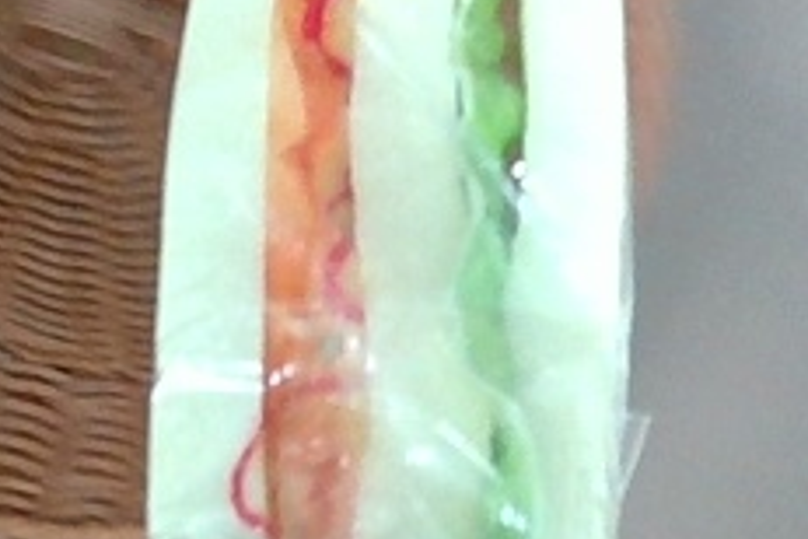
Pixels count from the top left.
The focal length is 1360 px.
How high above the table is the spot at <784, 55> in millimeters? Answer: 0
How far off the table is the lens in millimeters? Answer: 352
